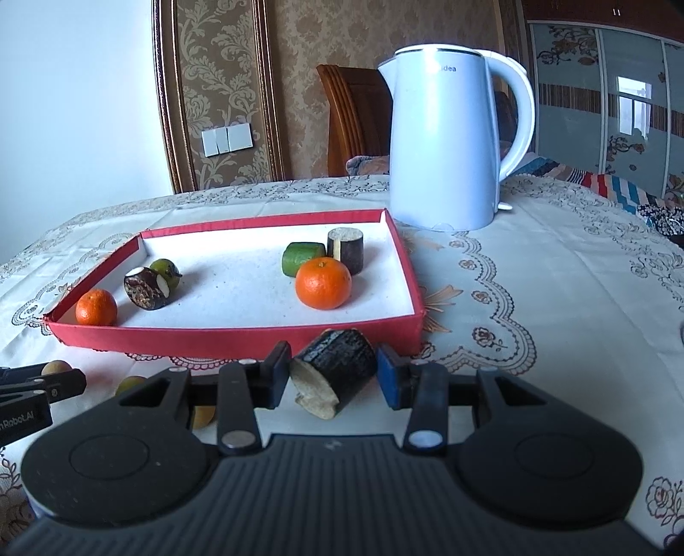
The distance between the lens and the surface at (229, 391) is 7.6 cm.
Between the surface at (417, 191) and the surface at (486, 382), the more distant from the lens is the surface at (417, 191).
From the lens, the surface at (538, 495) is about 3.5 cm away.
By my estimate, the surface at (85, 232) is 55.1 cm from the camera.
